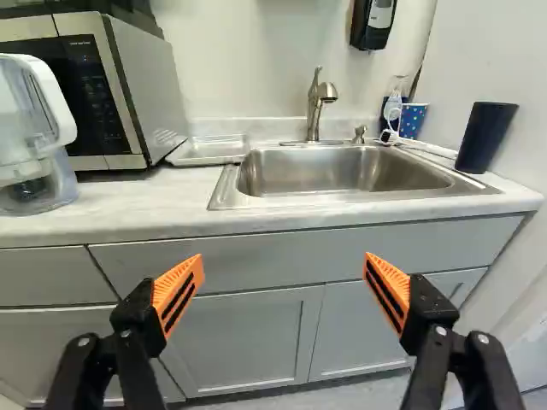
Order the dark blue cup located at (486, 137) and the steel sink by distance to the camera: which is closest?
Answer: the dark blue cup
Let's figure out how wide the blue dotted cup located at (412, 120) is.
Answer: 81mm
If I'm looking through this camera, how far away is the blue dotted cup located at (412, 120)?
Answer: 744mm
